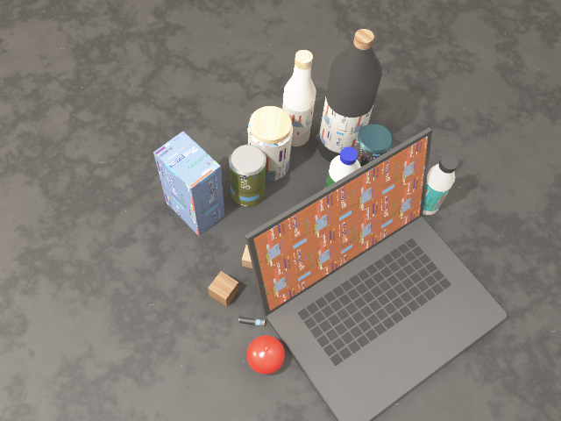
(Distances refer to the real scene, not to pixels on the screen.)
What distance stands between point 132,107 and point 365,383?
2.368 ft

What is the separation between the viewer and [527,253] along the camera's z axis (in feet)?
3.73

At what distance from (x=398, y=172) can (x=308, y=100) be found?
0.737ft

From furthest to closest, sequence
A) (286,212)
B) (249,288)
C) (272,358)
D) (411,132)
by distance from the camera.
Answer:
(411,132) > (249,288) > (272,358) > (286,212)

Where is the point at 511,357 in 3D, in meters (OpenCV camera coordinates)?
(0.399, 0.254, 1.040)

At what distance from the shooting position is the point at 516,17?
56.30 inches

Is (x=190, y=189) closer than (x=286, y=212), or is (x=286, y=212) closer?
(x=286, y=212)

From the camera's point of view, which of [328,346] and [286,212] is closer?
[286,212]

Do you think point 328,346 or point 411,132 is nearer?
point 328,346

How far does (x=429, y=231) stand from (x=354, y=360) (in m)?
0.29

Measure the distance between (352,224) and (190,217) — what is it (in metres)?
0.29

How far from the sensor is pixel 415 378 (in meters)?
1.00

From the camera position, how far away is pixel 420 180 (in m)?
1.06

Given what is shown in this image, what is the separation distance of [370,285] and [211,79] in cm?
56.5

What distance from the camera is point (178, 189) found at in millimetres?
1028

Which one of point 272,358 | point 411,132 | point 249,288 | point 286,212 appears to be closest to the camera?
point 286,212

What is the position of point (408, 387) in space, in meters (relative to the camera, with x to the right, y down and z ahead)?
(0.211, 0.293, 0.997)

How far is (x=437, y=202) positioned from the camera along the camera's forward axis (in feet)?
3.68

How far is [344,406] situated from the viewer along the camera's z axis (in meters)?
0.98

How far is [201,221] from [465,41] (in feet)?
2.50

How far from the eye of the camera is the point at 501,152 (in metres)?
1.24

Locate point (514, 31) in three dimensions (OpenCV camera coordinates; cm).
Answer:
(54.9, -41.9, 140.8)

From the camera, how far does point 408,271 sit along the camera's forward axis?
1.09 meters
